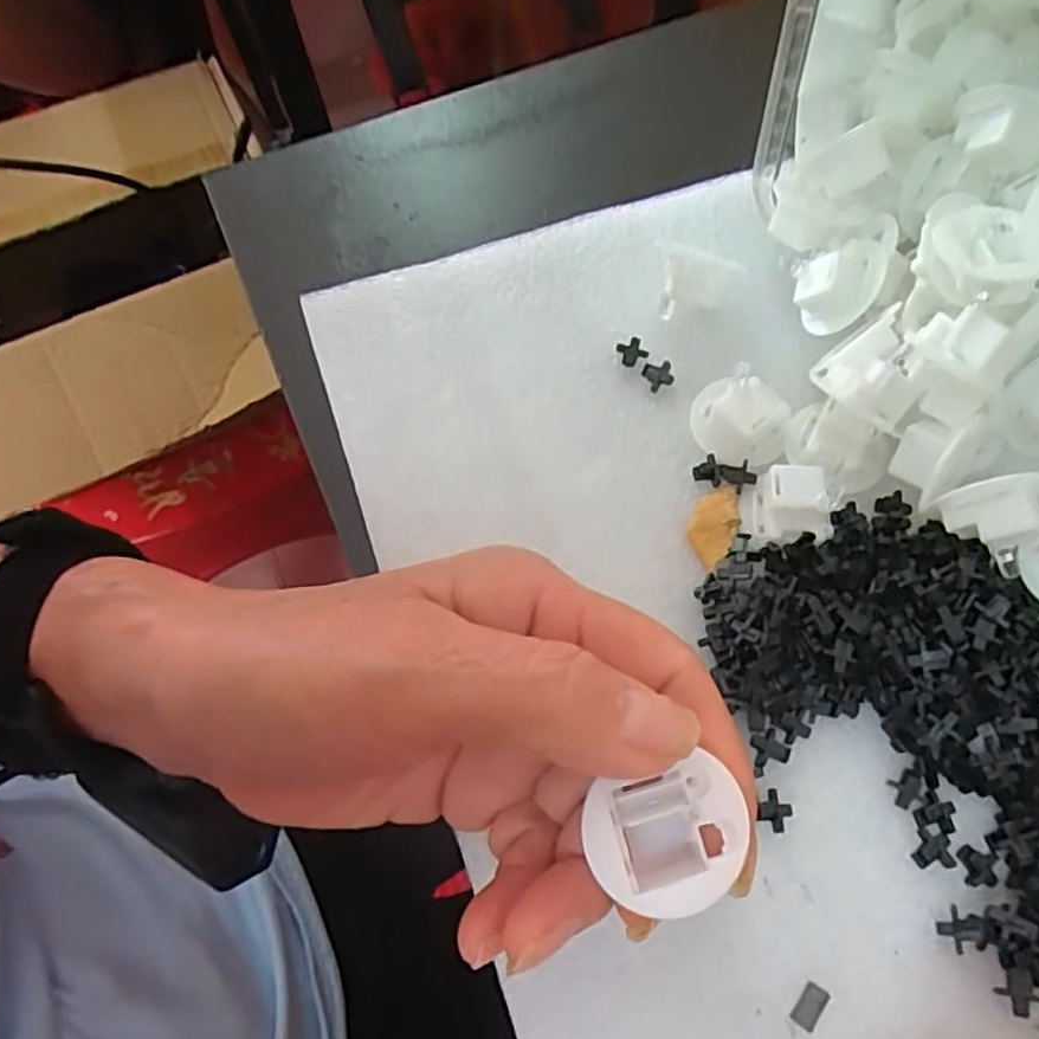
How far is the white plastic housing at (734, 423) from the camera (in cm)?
23.5
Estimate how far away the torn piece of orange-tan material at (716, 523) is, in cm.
22.9
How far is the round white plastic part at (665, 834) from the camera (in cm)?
14.8
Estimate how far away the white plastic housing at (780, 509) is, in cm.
22.4
